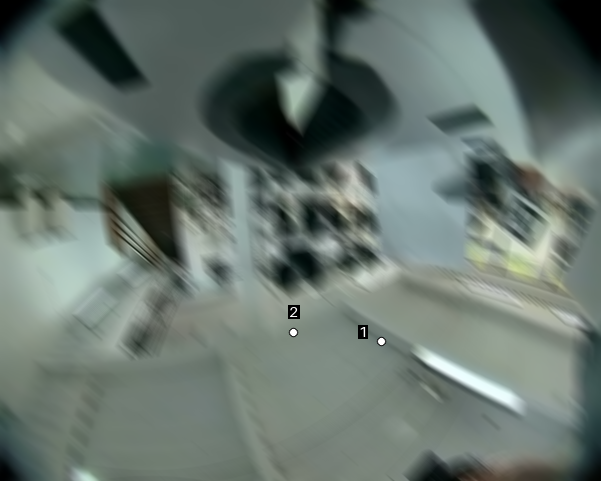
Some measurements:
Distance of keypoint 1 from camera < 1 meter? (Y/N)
N
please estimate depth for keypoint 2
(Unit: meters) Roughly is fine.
About 1.9 meters.
